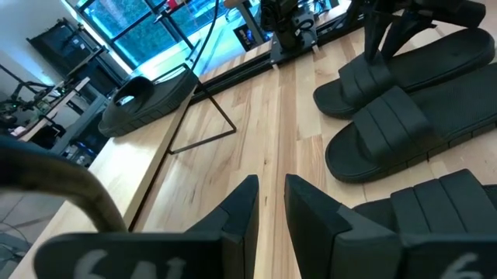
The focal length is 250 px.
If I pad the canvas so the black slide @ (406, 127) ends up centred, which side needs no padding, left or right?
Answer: left
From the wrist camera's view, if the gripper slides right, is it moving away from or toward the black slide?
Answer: toward
